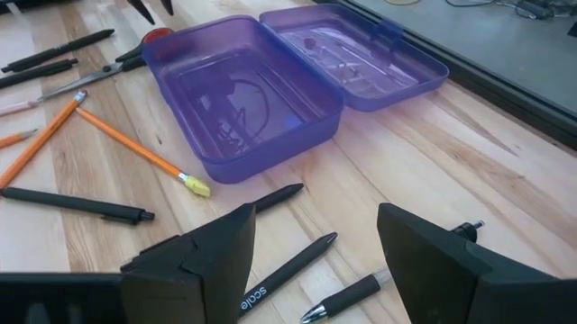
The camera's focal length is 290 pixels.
From the fingertips, the distance to the scissors at (129, 61) comes to 14.2 inches.
